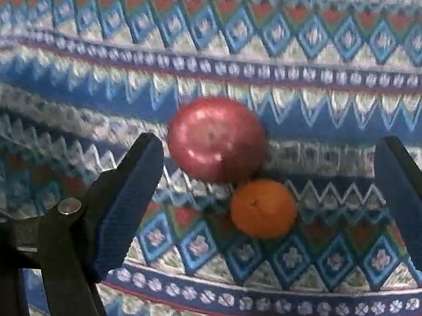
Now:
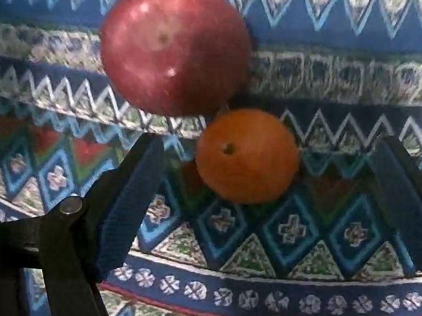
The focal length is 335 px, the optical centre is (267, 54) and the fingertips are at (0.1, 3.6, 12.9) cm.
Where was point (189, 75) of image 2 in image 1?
[230, 159]
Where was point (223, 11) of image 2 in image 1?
[248, 117]
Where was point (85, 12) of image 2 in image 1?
[139, 106]
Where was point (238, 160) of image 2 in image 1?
[259, 209]
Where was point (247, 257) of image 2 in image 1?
[262, 276]
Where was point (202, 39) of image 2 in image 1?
[239, 138]
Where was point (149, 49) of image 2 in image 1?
[203, 143]
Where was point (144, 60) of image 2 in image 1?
[200, 149]
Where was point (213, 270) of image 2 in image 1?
[239, 285]
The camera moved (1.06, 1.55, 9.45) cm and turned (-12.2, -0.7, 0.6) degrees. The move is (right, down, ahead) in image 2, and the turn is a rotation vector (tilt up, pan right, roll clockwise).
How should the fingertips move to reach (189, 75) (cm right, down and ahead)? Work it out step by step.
Match in image 1: (230, 159)
Lens distortion: small
Corrected for the turn = (230, 159) rotated by (12.2, 0.7, -0.6) degrees = (236, 85)
Shift in x = 236 − 189 = 47 px
Pixels from centre = 236 − 267 = -31 px
Depth = (focal length × move right − pixels from centre × move ahead) / shift = (335 × 1.06 − (-31) × 9.45) / 47 = (355.1 − (-292.95)) / 47 = 648.05 / 47 = 13.8 cm
Right of the camera = (x − centre x) × depth / focal length = (189 − 267) × 13.8 / 335 = -3.2 cm
Down from the camera = (y − centre y) × depth / focal length = (75 − 54) × 13.8 / 335 = 0.9 cm
Offset = (right, down, depth) − fingertips = (-3.2, 0.9, 13.8) − (0.1, 3.6, 12.9) = (-3.3, -2.7, 0.9) cm
Between the fingers? no
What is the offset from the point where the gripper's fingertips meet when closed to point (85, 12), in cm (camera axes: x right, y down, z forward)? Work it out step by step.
Match in image 1: (139, 106)
Lens distortion: too large to triangulate
Estimated depth ≈ 20.9 cm
Right of the camera ≈ -12.7 cm
Down from the camera ≈ -2.9 cm
Offset = (right, down, depth) − fingertips = (-12.7, -2.9, 20.9) − (0.1, 3.6, 12.9) = (-12.8, -6.5, 8.0) cm
Between the fingers? no
